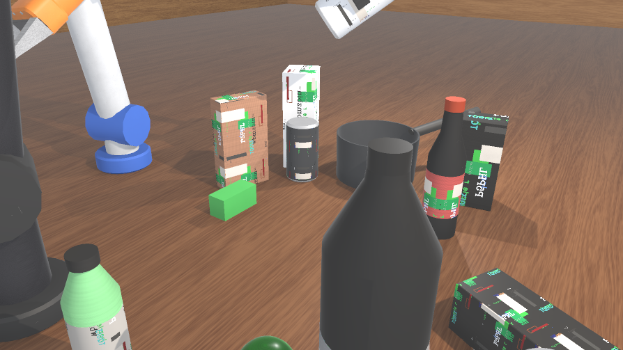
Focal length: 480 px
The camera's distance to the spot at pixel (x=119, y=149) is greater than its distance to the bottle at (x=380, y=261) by 27.2 in.
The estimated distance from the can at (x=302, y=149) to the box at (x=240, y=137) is 4.9 in.
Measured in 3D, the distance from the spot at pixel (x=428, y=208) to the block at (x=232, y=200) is 13.2 in.
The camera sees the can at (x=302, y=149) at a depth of 37.2 in.
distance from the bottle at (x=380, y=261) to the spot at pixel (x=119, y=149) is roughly 32.8 in
